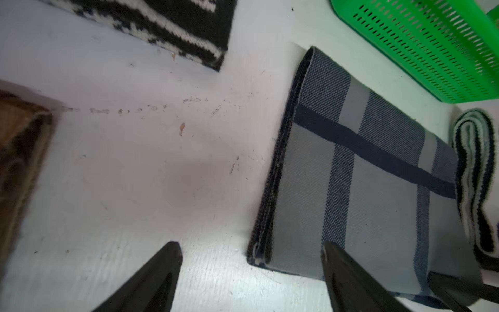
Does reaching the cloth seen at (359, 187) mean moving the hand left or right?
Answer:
Right!
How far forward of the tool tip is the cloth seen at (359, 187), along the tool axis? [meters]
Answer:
Estimated 0.094 m.
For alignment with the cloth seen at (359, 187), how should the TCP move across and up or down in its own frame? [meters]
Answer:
Move the gripper 0.122 m to the right and 0.031 m down.
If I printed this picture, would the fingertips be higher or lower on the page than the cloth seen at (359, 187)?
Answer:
In the picture, the fingertips appear lower than the cloth seen at (359, 187).
